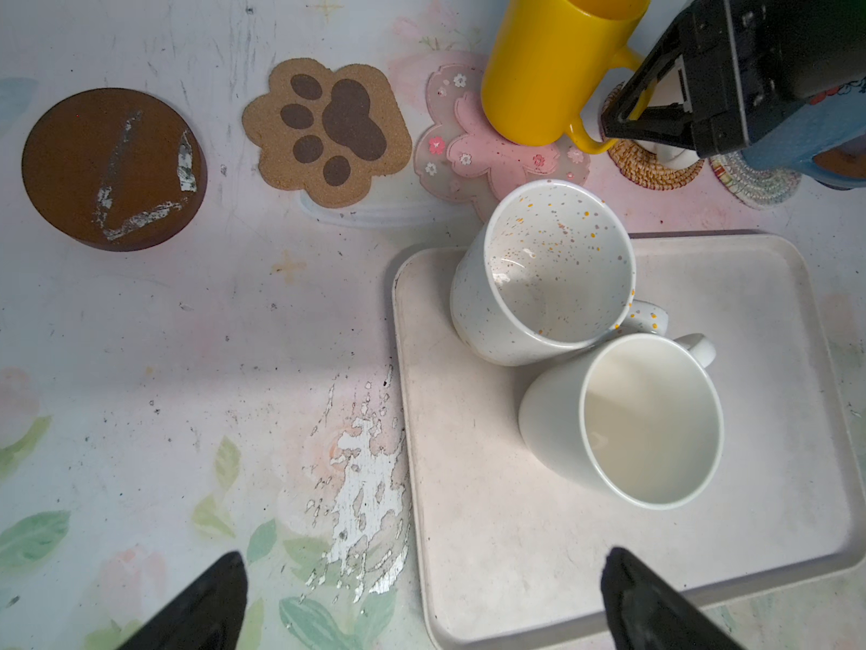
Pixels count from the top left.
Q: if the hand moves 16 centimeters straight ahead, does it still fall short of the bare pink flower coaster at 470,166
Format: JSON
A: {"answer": true}
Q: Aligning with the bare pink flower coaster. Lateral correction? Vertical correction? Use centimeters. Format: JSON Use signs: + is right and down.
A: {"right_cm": 3.7, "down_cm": -7.5}
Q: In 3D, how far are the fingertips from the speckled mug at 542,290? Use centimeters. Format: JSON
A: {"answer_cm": 23.0}
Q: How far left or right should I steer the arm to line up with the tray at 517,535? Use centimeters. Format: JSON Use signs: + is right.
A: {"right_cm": 6.6}
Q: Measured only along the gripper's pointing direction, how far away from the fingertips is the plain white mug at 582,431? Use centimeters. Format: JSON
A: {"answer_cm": 7.6}
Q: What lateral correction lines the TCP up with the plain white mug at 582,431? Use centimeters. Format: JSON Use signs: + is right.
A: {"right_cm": 7.5}
